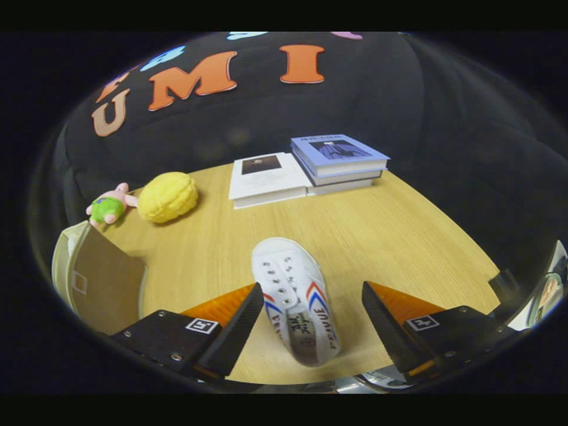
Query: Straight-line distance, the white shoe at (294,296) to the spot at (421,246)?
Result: 22.6 cm
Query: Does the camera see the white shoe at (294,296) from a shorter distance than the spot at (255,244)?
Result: yes
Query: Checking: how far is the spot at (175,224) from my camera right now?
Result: 40.3 cm
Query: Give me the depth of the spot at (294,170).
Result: 47.1 cm
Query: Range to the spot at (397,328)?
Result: 6.7 cm
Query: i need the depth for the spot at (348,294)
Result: 22.0 cm
